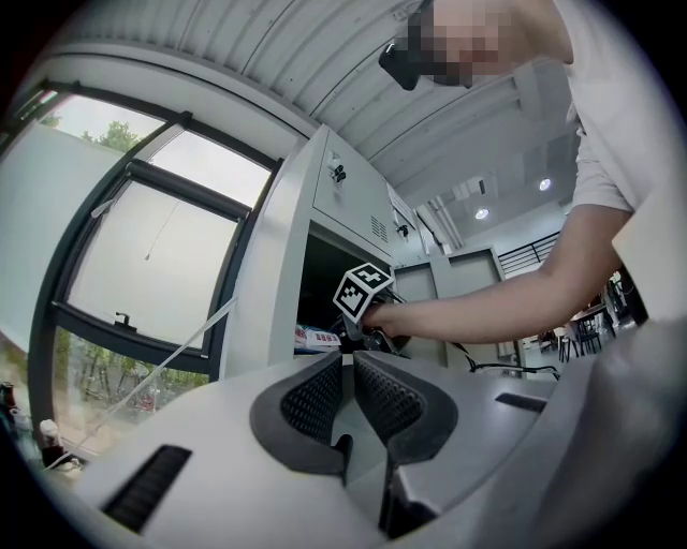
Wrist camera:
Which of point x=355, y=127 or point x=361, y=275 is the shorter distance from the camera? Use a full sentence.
Between point x=355, y=127 and point x=361, y=275, the lens is nearest to point x=361, y=275.
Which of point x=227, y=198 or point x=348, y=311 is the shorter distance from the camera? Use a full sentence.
Between point x=227, y=198 and point x=348, y=311, the lens is nearest to point x=348, y=311.
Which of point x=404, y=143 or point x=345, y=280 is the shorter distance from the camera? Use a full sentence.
Between point x=404, y=143 and point x=345, y=280, the lens is nearest to point x=345, y=280.
